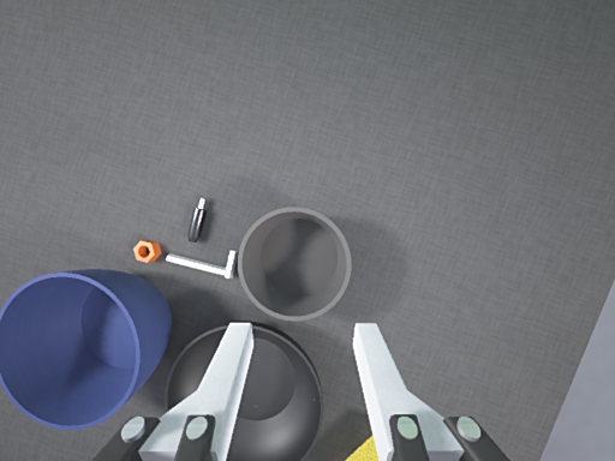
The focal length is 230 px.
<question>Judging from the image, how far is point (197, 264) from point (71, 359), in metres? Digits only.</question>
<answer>0.151</answer>
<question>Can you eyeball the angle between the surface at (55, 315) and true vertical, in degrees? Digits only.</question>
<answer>17</answer>
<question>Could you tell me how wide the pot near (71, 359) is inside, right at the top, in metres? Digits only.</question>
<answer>0.117</answer>
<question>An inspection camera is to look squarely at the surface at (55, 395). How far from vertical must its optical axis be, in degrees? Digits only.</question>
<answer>84</answer>
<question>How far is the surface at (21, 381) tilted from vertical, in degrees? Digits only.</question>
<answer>2</answer>
